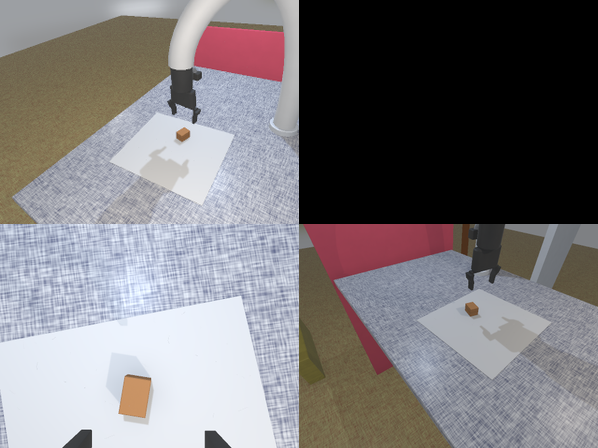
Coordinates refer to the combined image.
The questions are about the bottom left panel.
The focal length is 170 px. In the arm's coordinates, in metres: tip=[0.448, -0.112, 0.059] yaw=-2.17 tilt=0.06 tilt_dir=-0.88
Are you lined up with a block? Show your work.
Block: pixel (135, 395)
Spot straight below the gripper: (148, 403)
Offset right in the picture ≈ -0.015 m
Offset up in the picture ≈ 0.015 m
Picture right, in the arm's axes = (cos(yaw), sin(yaw)) = (cos(-2.17), sin(-2.17)) = (-0.564, -0.826)
Picture up, in the arm's axes = (-sin(yaw), cos(yaw)) = (0.826, -0.564)
Move = offset right × picture right + offset up × picture up = -0.015 × (-0.564, -0.826) + 0.015 × (0.826, -0.564) = (0.021, 0.004) m
New position = tip + move = (0.448, -0.112) + (0.021, 0.004) = (0.469, -0.108) m
Distance to move = √(0.021² + 0.004²) = 0.021 m
Lined up (within 0.02 m)? 0.021 ≥ 0.02, so no
